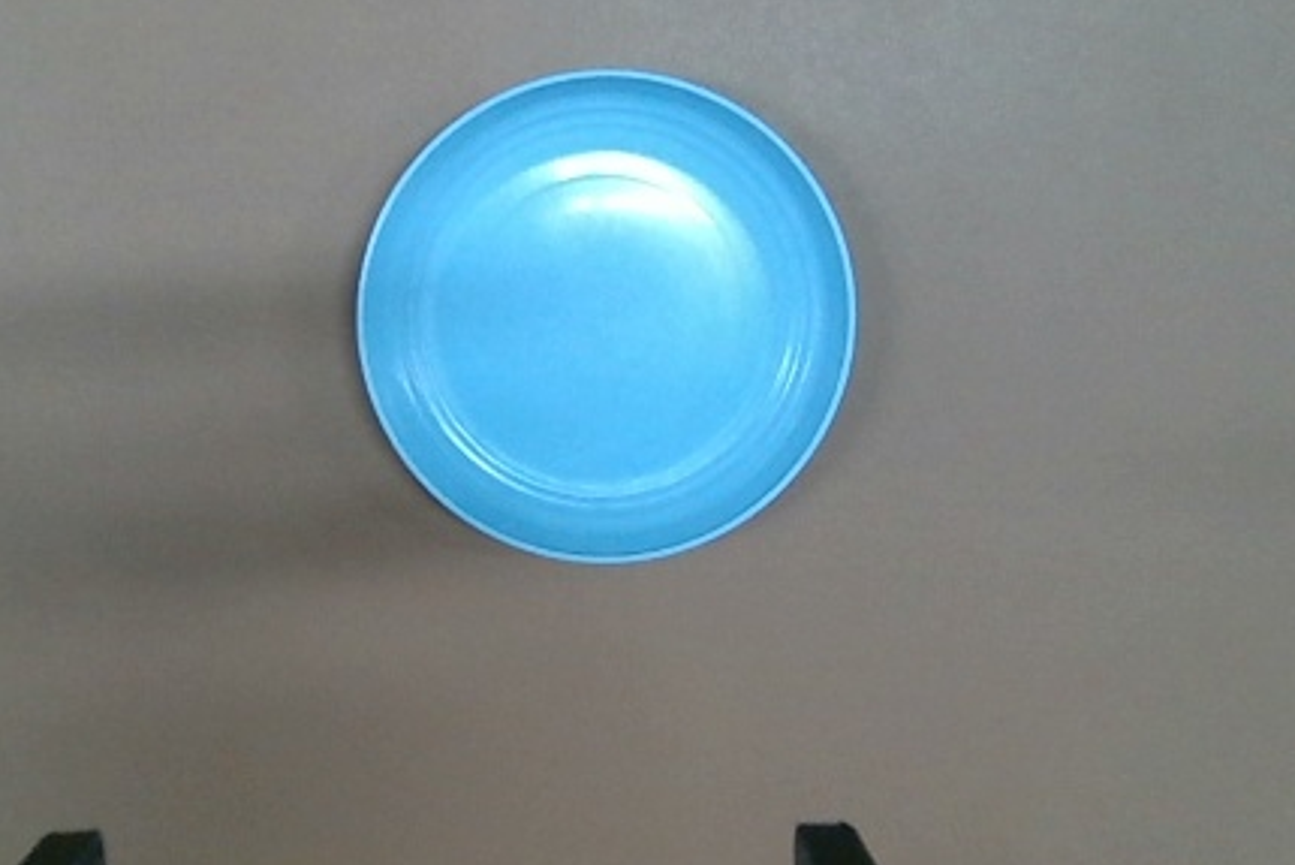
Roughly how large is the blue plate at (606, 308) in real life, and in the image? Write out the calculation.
Actual size ≈ 19.6 cm
Opposite edges: (359, 316), (853, 316)
Size in pixels = 853 - 359 = 494 px
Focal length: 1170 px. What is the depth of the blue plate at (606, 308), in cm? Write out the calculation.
Depth = focal length * actual size / size in pixels = 1170 * 19.6 / 494 = 46.4 cm
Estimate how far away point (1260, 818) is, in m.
0.53
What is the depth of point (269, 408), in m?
0.50
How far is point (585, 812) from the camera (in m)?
0.54
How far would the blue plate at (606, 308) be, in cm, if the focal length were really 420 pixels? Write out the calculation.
Depth = focal length * actual size / size in pixels = 420 * 19.6 / 494 = 16.7 cm
